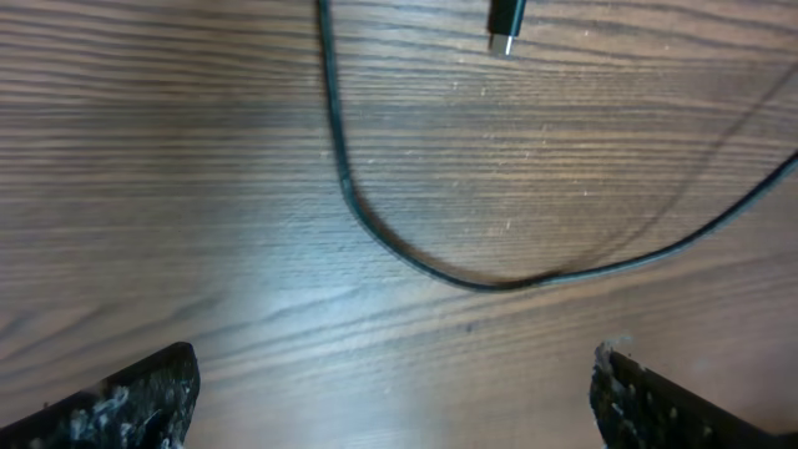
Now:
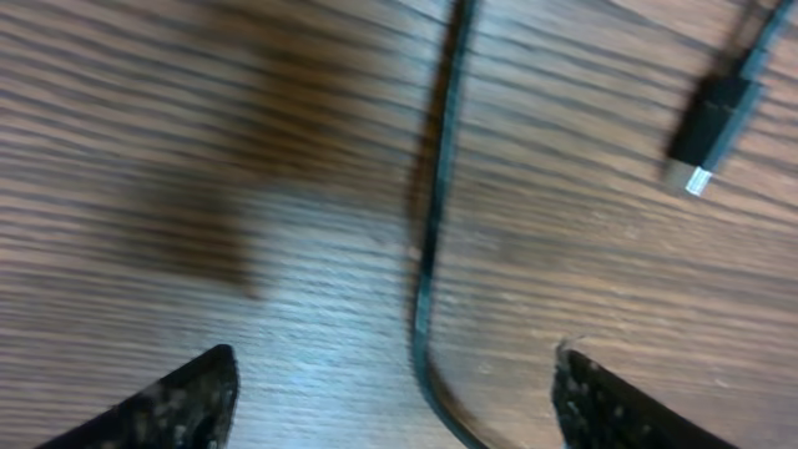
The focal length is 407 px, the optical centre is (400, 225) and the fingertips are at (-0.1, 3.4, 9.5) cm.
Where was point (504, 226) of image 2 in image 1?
[389, 102]
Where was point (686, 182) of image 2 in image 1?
[505, 48]
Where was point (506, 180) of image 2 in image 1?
[382, 70]
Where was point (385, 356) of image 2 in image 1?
[334, 208]
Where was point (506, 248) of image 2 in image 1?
[396, 118]
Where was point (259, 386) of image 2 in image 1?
[255, 243]
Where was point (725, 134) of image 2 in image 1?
[518, 6]
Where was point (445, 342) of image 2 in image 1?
[373, 192]
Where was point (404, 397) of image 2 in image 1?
[355, 236]
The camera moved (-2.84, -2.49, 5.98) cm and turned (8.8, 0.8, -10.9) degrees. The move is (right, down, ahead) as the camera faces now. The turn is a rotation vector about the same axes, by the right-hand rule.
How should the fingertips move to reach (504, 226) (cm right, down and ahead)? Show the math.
Match in image 1: (389, 102)
Lens distortion: small
Corrected for the turn = (389, 102) rotated by (-8.8, -0.8, 10.9) degrees = (401, 167)
Disparity in x = 401 - 504 = -103 px
Pixels from centre = 401 - 400 = 1 px
Depth = (focal length × move right - pixels from centre × move ahead) / disparity = (407 × (-2.84) - 1 × 5.98) / (-103) = (-1155.88 - 5.98) / (-103) = -1161.86 / (-103) = 11.3 cm
Right of the camera = (x - centre x) × depth / focal length = (504 - 400) × 11.3 / 407 = 2.9 cm
Down from the camera = (y - centre y) × depth / focal length = (226 - 225) × 11.3 / 407 = 0.0 cm
Offset = (right, down, depth) - fingertips = (2.9, 0.0, 11.3) - (-0.1, 3.4, 9.5) = (3.0, -3.4, 1.8) cm
Between the fingers? no
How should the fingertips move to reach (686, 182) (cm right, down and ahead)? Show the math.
Match in image 1: (505, 48)
Lens distortion: small
Corrected for the turn = (505, 48) rotated by (-8.8, -0.8, 10.9) degrees = (518, 139)
Disparity in x = 518 - 686 = -168 px
Pixels from centre = 518 - 400 = 118 px
Depth = (focal length × move right - pixels from centre × move ahead) / disparity = (407 × (-2.84) - 118 × 5.98) / (-168) = (-1155.88 - 705.64) / (-168) = -1861.52 / (-168) = 11.1 cm
Right of the camera = (x - centre x) × depth / focal length = (686 - 400) × 11.1 / 407 = 7.8 cm
Down from the camera = (y - centre y) × depth / focal length = (182 - 225) × 11.1 / 407 = -1.2 cm
Offset = (right, down, depth) - fingertips = (7.8, -1.2, 11.1) - (-0.1, 3.4, 9.5) = (7.9, -4.6, 1.6) cm
Between the fingers? no
